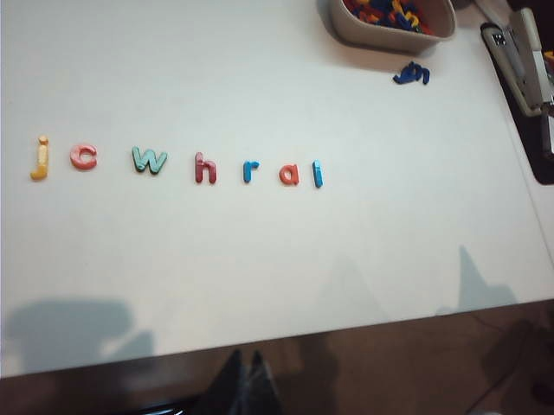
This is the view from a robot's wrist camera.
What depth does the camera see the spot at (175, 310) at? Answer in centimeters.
The camera sees the spot at (175, 310) at a depth of 35.6 cm.
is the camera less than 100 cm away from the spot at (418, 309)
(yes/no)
yes
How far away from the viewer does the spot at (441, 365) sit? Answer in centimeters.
The picture puts the spot at (441, 365) at a depth of 118.6 cm.
